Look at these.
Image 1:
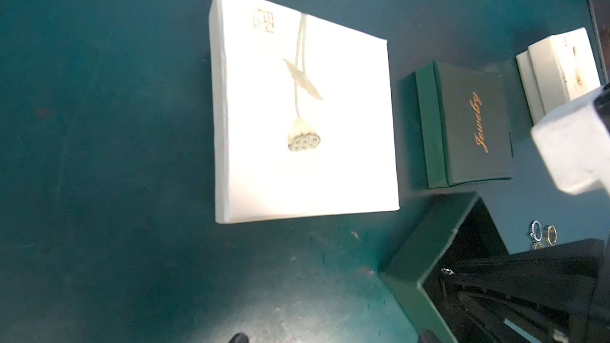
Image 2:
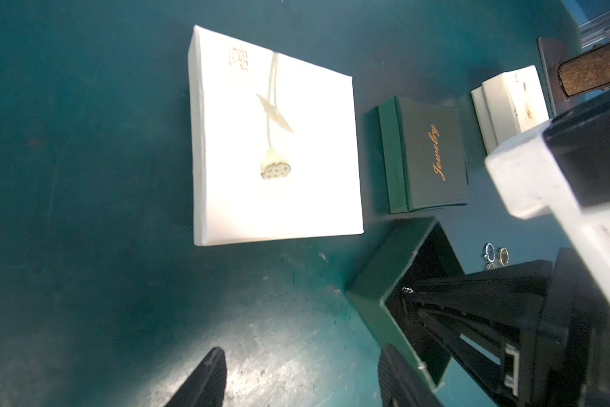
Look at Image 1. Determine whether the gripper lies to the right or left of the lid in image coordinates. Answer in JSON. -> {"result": "left"}
